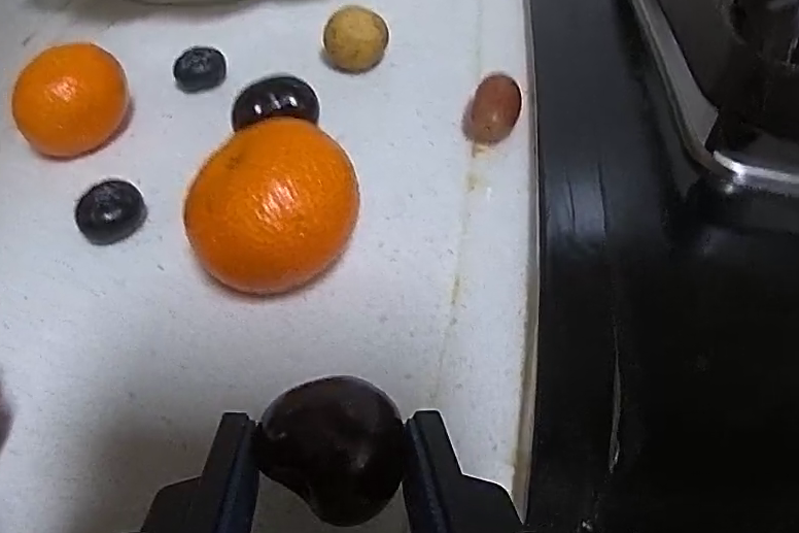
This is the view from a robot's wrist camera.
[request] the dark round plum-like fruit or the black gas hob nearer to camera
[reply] The dark round plum-like fruit
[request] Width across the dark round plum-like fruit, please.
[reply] About 0.028 m
